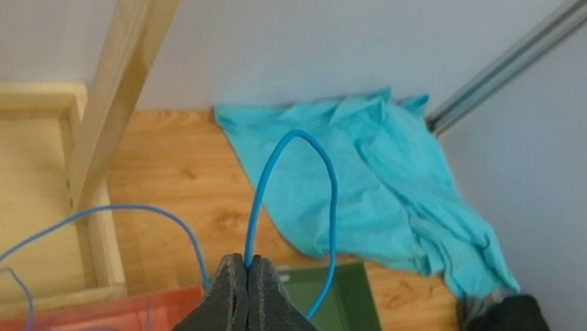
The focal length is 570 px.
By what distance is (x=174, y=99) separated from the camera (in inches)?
26.21

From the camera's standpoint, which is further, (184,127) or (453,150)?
(453,150)

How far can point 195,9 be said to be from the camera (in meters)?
0.540

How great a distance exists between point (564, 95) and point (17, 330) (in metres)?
0.702

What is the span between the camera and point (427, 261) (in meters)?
0.730

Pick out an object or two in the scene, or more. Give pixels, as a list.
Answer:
- thin blue cable (333, 199)

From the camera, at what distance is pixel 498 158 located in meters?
0.855

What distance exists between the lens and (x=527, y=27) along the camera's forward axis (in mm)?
766

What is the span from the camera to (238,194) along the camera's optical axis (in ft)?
2.203

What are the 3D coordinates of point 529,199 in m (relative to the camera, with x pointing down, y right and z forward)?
(0.048, 0.327, 0.814)

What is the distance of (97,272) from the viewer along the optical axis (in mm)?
531

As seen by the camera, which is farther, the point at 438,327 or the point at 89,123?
the point at 438,327

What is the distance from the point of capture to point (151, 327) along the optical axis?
546mm

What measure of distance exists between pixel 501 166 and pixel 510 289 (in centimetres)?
18.0

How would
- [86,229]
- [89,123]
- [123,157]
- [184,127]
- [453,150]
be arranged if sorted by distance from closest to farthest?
[89,123] < [86,229] < [123,157] < [184,127] < [453,150]

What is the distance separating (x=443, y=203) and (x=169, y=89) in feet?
1.256

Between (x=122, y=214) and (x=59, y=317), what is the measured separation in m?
0.145

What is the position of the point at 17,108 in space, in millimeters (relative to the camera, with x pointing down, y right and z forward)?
(-58, -280, 561)
